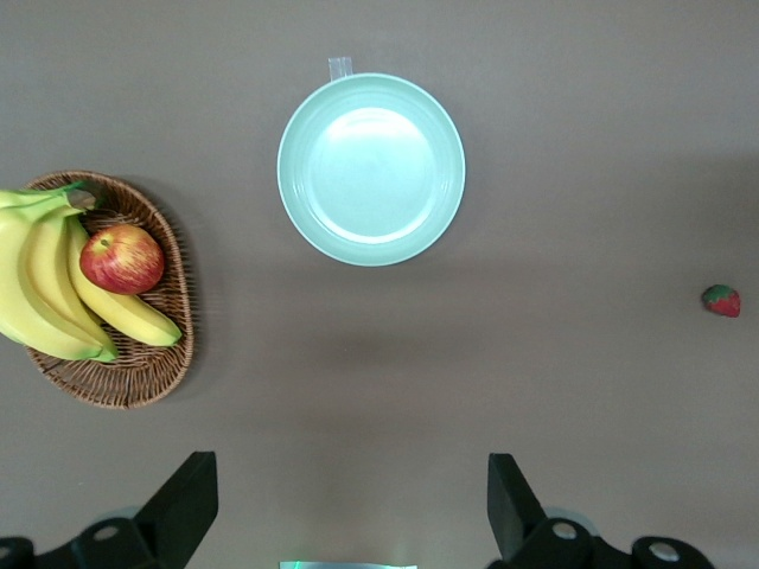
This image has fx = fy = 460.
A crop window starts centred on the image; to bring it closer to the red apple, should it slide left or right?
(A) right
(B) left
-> (B) left
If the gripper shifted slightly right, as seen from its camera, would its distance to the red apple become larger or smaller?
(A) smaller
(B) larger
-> (B) larger
